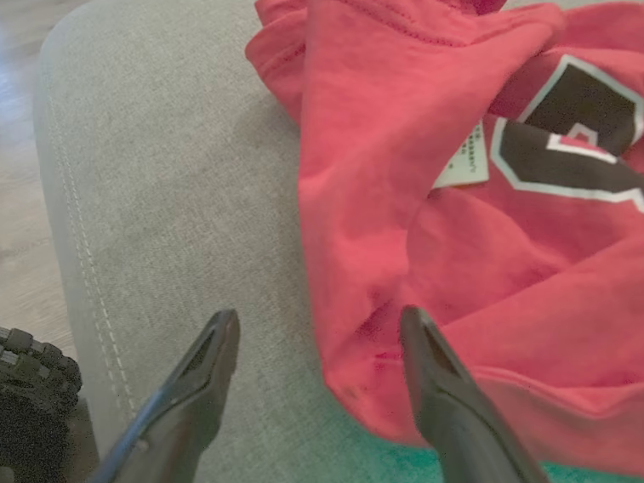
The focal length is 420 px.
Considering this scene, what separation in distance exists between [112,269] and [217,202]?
52mm

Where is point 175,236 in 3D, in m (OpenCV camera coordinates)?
(-0.062, -0.002, 0.178)

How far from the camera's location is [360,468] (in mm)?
111

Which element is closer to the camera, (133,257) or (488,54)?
(488,54)

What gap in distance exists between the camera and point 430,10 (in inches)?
6.54

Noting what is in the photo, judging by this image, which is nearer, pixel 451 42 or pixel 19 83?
pixel 451 42

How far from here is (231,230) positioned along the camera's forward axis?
0.17 meters

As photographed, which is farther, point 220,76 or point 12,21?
point 12,21

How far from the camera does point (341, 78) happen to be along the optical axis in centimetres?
15.3

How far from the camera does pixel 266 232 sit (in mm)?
169

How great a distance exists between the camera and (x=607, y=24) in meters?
0.19

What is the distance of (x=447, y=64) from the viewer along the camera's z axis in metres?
0.16

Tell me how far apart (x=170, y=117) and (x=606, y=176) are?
20.2 cm

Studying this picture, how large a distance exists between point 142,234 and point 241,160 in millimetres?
56

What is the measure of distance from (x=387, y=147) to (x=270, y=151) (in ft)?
0.27

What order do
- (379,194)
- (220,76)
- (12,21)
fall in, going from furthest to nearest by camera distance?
(12,21) > (220,76) > (379,194)

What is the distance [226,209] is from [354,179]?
3.00 inches

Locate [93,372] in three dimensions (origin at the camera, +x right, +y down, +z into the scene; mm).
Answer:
(-84, 48, 147)

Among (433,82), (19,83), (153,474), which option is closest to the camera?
(153,474)

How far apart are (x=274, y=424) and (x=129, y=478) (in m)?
0.07

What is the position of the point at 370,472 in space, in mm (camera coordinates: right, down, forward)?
(13, 64, 110)

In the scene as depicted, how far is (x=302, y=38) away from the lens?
0.18 m

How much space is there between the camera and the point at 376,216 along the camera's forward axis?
4.86 inches
